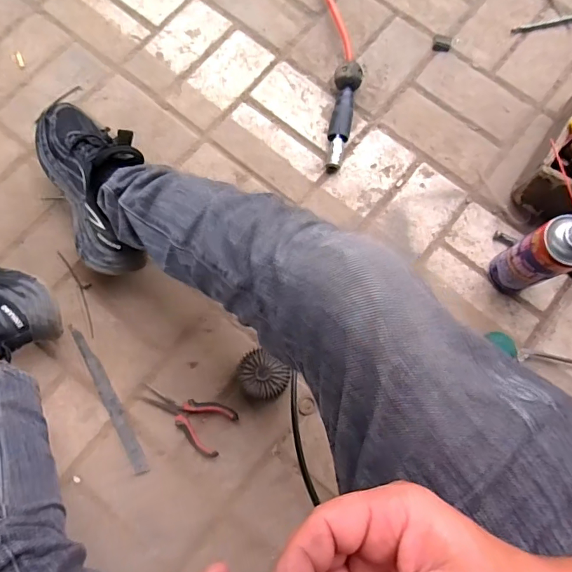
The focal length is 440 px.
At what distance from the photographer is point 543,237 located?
0.532m

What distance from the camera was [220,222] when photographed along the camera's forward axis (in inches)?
17.35

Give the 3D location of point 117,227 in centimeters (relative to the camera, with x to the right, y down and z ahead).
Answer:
(-20.8, -7.2, 54.8)

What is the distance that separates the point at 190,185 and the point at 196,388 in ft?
0.949

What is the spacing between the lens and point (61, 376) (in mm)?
633

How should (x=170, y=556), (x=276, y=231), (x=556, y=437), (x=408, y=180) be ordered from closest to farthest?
(x=556, y=437)
(x=276, y=231)
(x=170, y=556)
(x=408, y=180)

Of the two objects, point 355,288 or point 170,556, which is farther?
point 170,556

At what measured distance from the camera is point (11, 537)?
1.123ft

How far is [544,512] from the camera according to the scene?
0.287 m

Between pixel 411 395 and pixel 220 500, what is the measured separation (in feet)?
1.293

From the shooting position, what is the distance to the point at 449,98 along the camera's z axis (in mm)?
744

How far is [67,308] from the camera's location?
0.650m

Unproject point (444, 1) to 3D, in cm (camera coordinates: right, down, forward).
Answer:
(27.8, -49.8, 77.5)

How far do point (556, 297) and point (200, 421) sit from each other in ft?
1.806

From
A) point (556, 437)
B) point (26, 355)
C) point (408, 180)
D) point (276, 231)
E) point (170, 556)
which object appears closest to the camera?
point (556, 437)

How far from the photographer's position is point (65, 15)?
75.9cm

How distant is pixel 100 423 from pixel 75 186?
0.331 m

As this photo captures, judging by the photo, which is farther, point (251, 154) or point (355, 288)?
point (251, 154)

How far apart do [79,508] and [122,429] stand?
0.114 meters

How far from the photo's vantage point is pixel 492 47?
756mm

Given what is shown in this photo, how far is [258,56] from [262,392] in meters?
0.554

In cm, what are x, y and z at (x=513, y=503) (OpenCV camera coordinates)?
(15.1, 14.4, 29.4)

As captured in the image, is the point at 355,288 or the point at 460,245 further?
the point at 460,245
